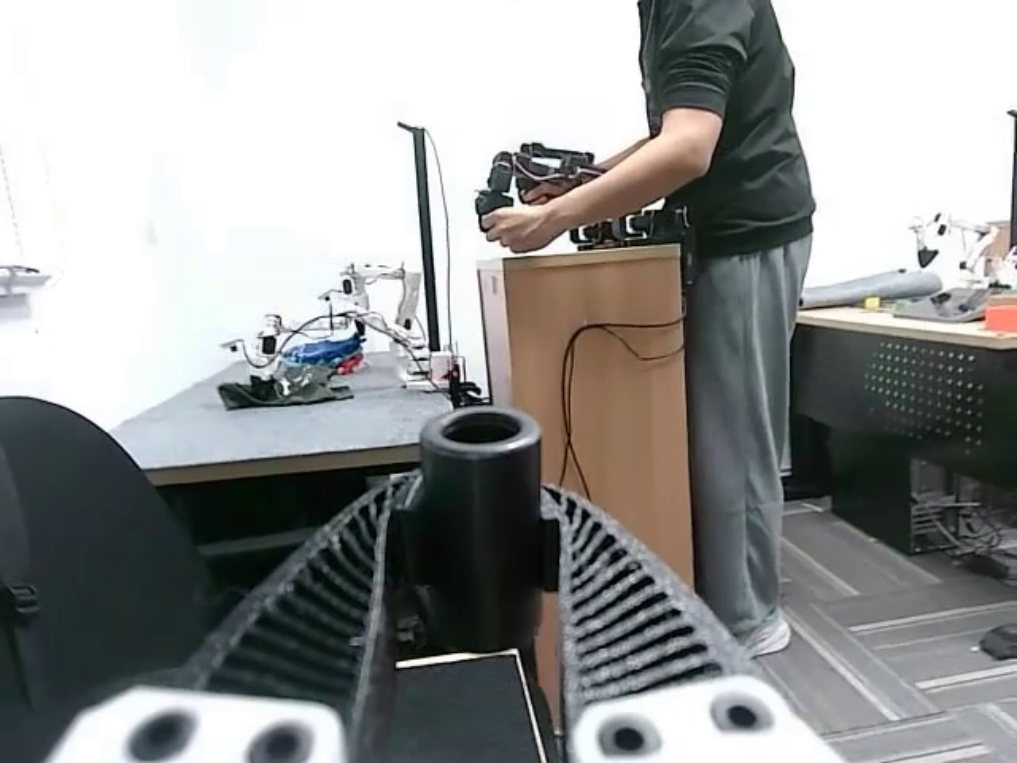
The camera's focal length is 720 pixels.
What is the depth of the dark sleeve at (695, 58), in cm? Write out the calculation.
Actual span ≈ 11.9 cm
Endpoints: (658, 58), (746, 58)
Span in pixels = 746 - 658 = 88 px
Distance = focal length · actual span / span in pixels = 720 · 11.9 / 88 = 97.4 cm
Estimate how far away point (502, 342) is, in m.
1.123
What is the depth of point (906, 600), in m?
1.589
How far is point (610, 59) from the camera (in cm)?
209.7
